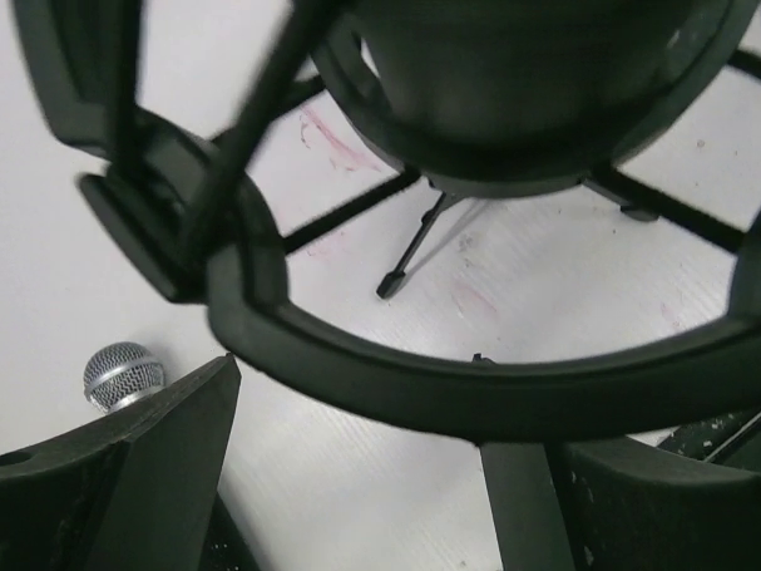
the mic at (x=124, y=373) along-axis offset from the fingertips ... 9.1cm
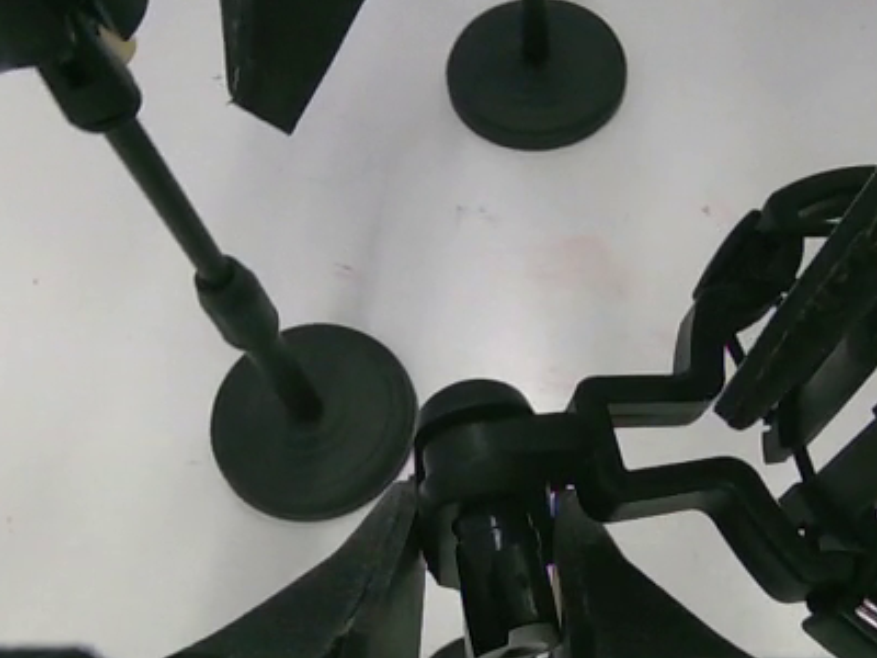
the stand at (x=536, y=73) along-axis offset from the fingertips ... 42.2cm
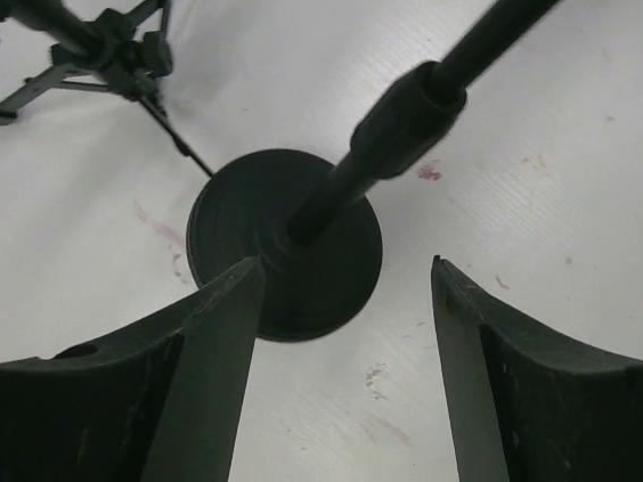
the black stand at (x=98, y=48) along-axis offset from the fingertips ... 10.6cm
